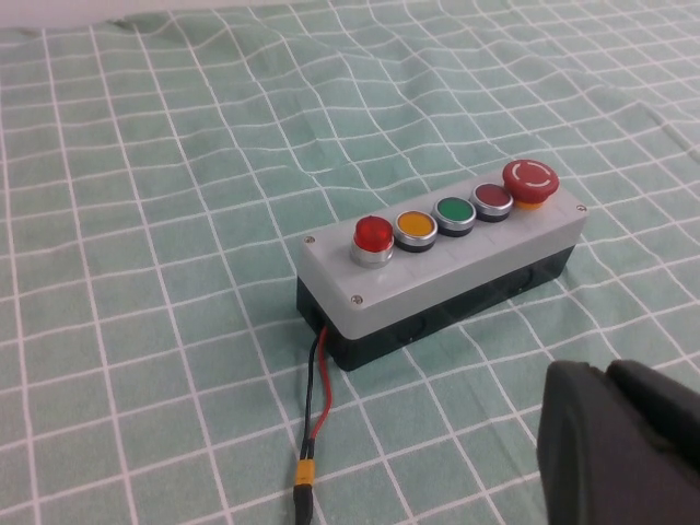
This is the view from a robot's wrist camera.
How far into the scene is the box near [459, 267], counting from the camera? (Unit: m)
0.424 m

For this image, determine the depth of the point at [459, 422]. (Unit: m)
0.414 m

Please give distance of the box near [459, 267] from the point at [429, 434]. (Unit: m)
0.106 m

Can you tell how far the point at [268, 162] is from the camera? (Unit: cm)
57.6 cm

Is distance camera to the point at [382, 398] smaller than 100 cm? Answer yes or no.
Yes

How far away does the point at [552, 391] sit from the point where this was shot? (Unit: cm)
11.2 cm

